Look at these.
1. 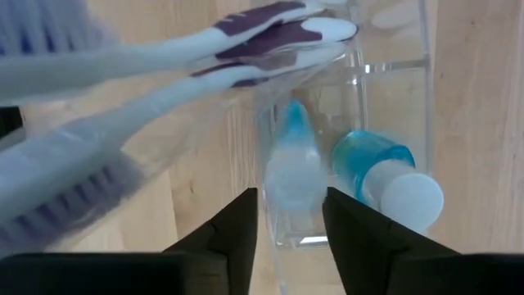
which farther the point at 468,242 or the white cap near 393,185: the point at 468,242
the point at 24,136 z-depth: 19.2 cm
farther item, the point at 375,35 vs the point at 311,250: the point at 311,250
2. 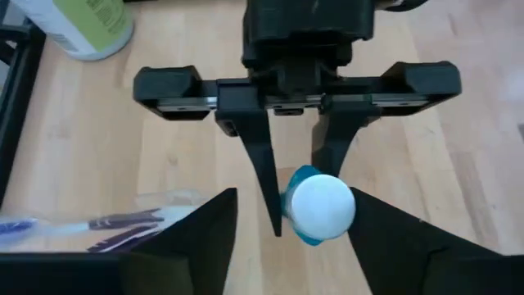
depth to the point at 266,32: 11.1 cm
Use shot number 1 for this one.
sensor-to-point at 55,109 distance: 18.6 cm
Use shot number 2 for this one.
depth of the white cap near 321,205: 9.1 cm
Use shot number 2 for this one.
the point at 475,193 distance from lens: 29.2 cm
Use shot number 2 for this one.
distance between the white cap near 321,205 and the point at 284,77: 7.6 cm
